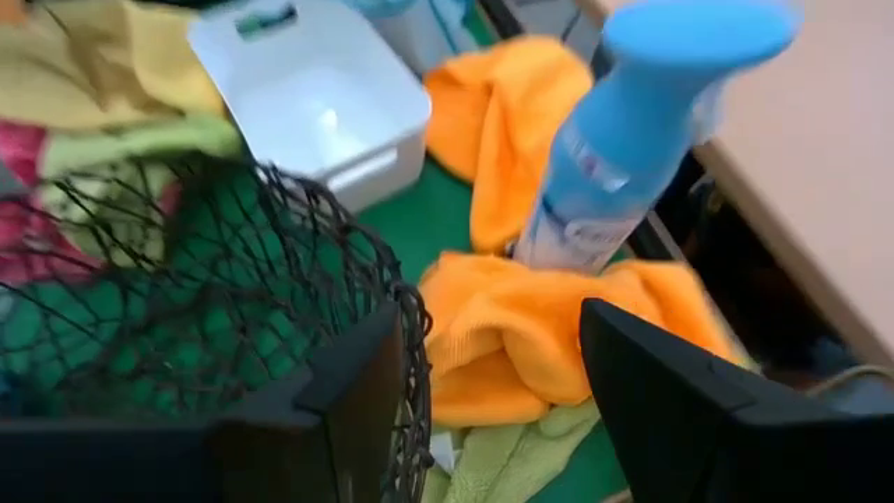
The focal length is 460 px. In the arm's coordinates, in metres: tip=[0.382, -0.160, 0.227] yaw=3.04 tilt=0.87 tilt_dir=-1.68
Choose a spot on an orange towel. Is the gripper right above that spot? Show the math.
Orange towel: pixel (500, 343)
Going straight down, the gripper lands at: (457, 435)
Error right in the picture ≈ 0.023 m
Error up in the picture ≈ 0.043 m
Picture right, in the arm's axes = (cos(yaw), sin(yaw)) = (cos(3.04), sin(3.04)) = (-0.995, 0.101)
Picture up, in the arm's axes = (-sin(yaw), cos(yaw)) = (-0.101, -0.995)
Move = error right × picture right + error up × picture up = 0.023 × (-0.995, 0.101) + 0.043 × (-0.101, -0.995) = (-0.027, -0.040) m
Goal = tip + move = (0.382, -0.160) + (-0.027, -0.040) = (0.355, -0.200) m
Length of the move = √((-0.027)² + (-0.040)²) = 0.048 m
Lined up (within 0.02 m)? 0.048 ≥ 0.02, so no
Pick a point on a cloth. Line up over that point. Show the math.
Cloth: pixel (507, 90)
Going straight down, the gripper lands at: (457, 435)
Error right in the picture ≈ 0.042 m
Error up in the picture ≈ 0.267 m
Picture right, in the arm's axes = (cos(yaw), sin(yaw)) = (cos(3.04), sin(3.04)) = (-0.995, 0.101)
Picture up, in the arm's axes = (-sin(yaw), cos(yaw)) = (-0.101, -0.995)
Move = error right × picture right + error up × picture up = 0.042 × (-0.995, 0.101) + 0.267 × (-0.101, -0.995) = (-0.069, -0.261) m
Goal = tip + move = (0.382, -0.160) + (-0.069, -0.261) = (0.313, -0.421) m
Length of the move = √((-0.069)² + (-0.261)²) = 0.270 m
Lined up before moving (within 0.02 m)? 0.270 ≥ 0.02, so no
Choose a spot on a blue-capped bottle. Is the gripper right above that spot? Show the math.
Blue-capped bottle: pixel (680, 42)
Going straight down, the gripper lands at: (457, 435)
Error right in the picture ≈ 0.073 m
Error up in the picture ≈ 0.108 m
Picture right, in the arm's axes = (cos(yaw), sin(yaw)) = (cos(3.04), sin(3.04)) = (-0.995, 0.101)
Picture up, in the arm's axes = (-sin(yaw), cos(yaw)) = (-0.101, -0.995)
Move = error right × picture right + error up × picture up = 0.073 × (-0.995, 0.101) + 0.108 × (-0.101, -0.995) = (-0.084, -0.100) m
Goal = tip + move = (0.382, -0.160) + (-0.084, -0.100) = (0.298, -0.260) m
Length of the move = √((-0.084)² + (-0.100)²) = 0.131 m
Lined up (within 0.02 m)? 0.131 ≥ 0.02, so no
